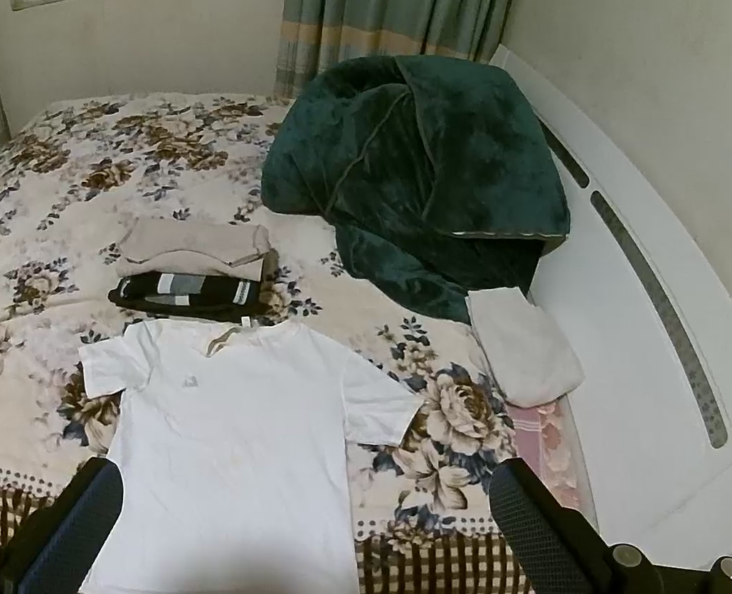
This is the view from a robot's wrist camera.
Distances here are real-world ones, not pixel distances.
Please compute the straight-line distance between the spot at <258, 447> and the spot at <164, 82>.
About 170.5 centimeters.
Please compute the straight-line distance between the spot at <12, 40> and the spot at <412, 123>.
About 190.7 centimeters.
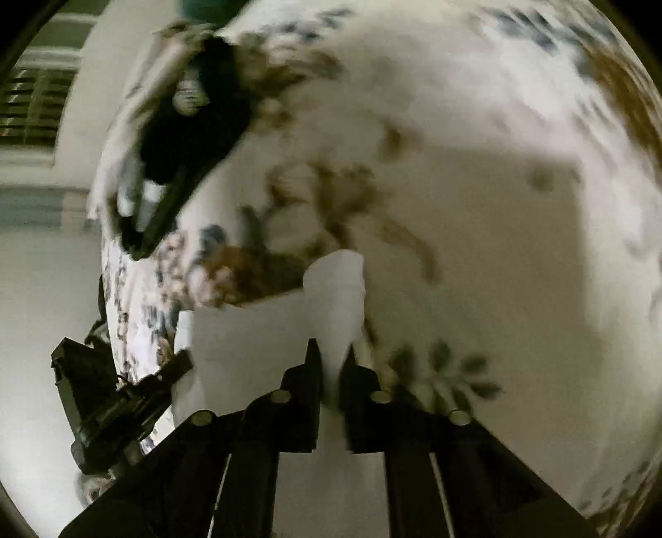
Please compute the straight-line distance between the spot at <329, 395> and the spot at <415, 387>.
About 4.3 centimeters.
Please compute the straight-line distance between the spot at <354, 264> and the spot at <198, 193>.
About 20.1 centimeters.
